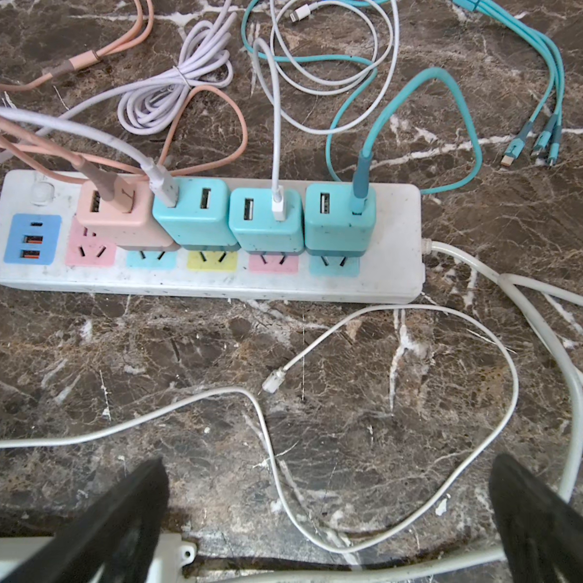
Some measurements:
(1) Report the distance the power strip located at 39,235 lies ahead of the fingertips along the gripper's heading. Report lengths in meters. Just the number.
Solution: 0.16
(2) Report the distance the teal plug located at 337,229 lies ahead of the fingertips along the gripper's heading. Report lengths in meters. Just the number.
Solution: 0.12
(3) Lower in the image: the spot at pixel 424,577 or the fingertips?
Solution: the spot at pixel 424,577
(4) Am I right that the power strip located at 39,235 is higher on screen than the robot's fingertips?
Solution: yes
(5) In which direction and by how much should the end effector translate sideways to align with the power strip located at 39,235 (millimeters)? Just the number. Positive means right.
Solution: -198
